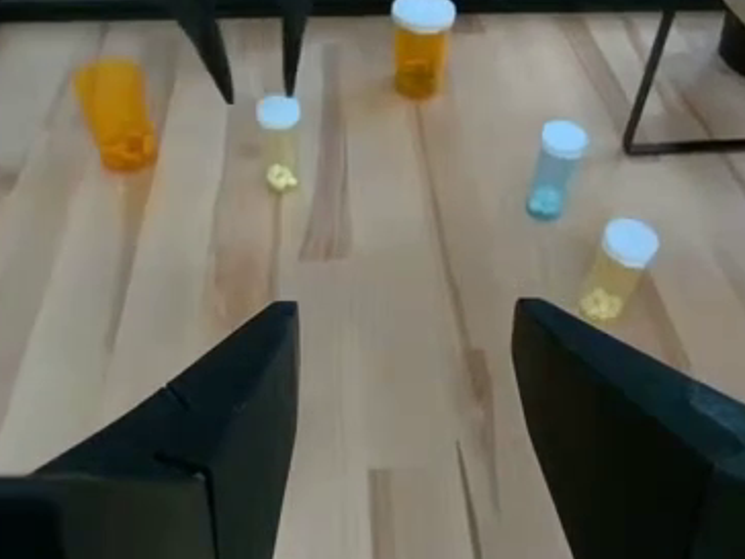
gripper approach distance the yellowish bottle at pixel (629, 248) ... 21 centimetres
offset to the white cap at pixel (424, 11), gripper frame ... right 4 centimetres, up 3 centimetres and forward 40 centimetres
fingers to the bluish-white cap at pixel (563, 142) forward along the gripper's axis ... 28 centimetres
the bluish-white cap at pixel (563, 142) side relative to gripper (left/right) ... right
